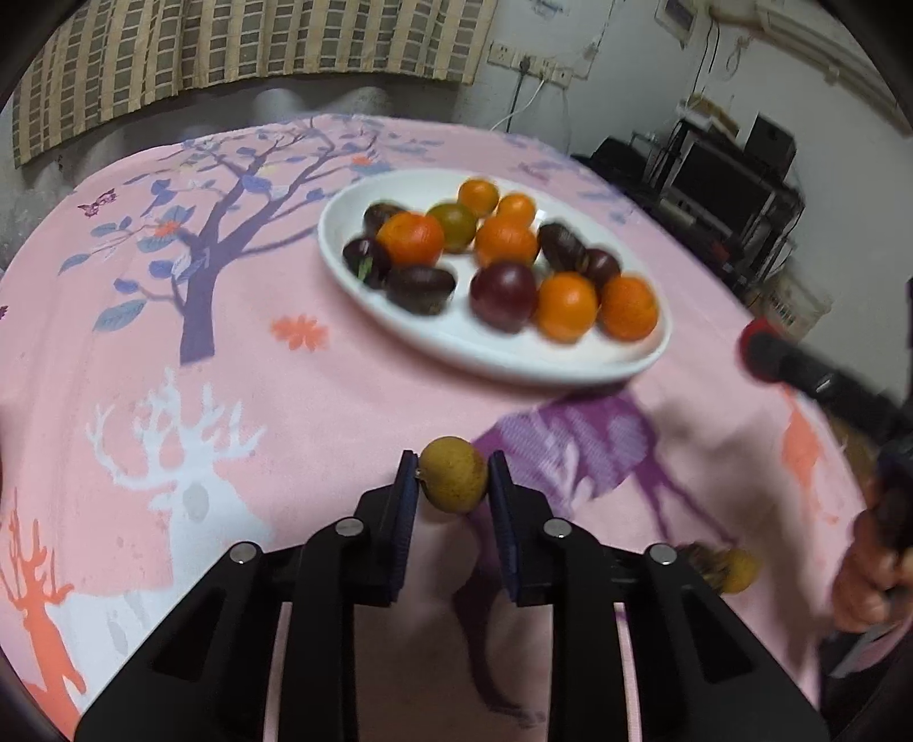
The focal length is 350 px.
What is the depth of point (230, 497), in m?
0.115
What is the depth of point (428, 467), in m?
0.115
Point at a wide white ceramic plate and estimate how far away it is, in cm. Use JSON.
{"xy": [489, 354], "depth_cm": 14.5}
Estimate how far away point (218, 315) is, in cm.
16.7
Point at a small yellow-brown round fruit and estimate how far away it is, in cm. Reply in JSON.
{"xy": [451, 467], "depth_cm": 11.2}
